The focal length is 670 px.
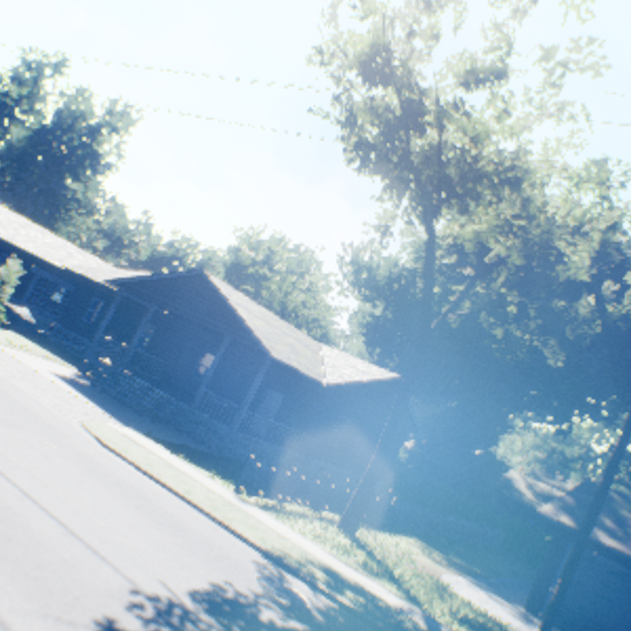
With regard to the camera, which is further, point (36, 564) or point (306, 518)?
point (306, 518)

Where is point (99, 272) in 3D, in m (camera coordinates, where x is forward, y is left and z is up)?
(43.38, 13.48, 2.66)

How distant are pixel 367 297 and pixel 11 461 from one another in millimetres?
39615

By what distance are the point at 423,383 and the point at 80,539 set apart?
39.9 m

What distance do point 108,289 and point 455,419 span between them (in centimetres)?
2929

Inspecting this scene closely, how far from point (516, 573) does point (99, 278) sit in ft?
95.7

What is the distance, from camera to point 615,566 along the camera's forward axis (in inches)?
913

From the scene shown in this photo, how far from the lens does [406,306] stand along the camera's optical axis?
48752 millimetres

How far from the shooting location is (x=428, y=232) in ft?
81.7

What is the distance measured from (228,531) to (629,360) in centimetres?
4457

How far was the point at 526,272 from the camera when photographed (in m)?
46.4

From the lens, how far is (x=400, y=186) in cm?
2599

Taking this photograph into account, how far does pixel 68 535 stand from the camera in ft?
35.2

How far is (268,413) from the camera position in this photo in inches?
1296

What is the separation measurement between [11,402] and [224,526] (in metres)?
7.14

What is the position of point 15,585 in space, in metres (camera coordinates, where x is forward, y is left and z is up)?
(8.27, 3.59, -3.27)

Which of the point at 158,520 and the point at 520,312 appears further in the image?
the point at 520,312

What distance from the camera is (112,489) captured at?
14.7 metres

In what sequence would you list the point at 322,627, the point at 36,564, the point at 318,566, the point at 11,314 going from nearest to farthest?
the point at 36,564 < the point at 322,627 < the point at 318,566 < the point at 11,314

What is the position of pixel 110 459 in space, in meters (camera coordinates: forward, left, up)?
(17.45, 5.19, -3.71)

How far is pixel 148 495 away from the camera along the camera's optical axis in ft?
51.1

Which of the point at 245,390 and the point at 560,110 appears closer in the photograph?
the point at 560,110

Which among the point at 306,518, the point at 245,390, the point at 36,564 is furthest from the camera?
the point at 245,390
